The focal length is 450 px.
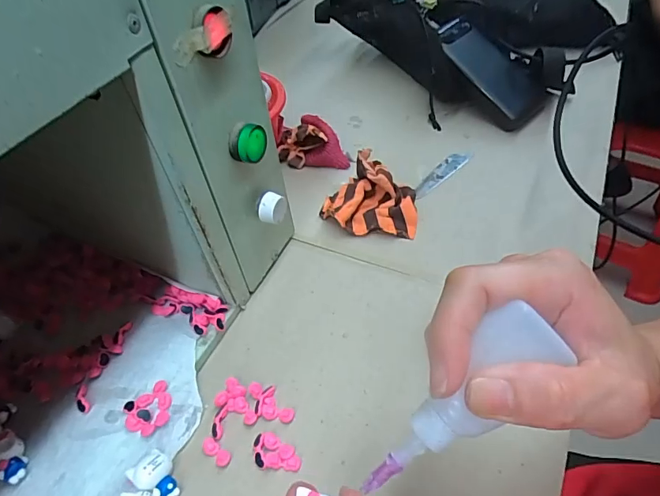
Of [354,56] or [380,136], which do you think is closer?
[380,136]

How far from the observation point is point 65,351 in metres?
0.364

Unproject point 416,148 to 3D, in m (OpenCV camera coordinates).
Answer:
(0.106, -0.121, 0.554)

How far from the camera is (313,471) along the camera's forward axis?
31.1 centimetres

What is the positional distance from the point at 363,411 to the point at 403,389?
0.114ft

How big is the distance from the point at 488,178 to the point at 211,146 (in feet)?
1.063

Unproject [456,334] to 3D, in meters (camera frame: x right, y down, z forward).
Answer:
(0.045, 0.030, 0.160)

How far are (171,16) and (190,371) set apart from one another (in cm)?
25.0

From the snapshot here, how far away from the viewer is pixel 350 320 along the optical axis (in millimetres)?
392

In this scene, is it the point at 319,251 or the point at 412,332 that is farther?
the point at 319,251

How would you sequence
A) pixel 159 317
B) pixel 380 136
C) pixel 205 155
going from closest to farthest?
pixel 205 155, pixel 159 317, pixel 380 136

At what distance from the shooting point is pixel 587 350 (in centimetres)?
16.5

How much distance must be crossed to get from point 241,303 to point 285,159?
205mm

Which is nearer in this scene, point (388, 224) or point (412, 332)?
point (412, 332)

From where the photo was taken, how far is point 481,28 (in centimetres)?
59.3

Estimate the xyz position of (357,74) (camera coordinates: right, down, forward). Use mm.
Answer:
(42, -267, 698)

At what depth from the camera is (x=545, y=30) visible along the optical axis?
0.657 m

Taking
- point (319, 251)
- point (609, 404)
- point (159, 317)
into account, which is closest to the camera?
point (609, 404)

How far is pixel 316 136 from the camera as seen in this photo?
0.520 m

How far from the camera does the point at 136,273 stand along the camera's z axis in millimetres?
408

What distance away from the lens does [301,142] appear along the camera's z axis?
52.4 centimetres

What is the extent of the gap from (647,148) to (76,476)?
105.9 cm

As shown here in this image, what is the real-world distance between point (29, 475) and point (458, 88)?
56.6 cm
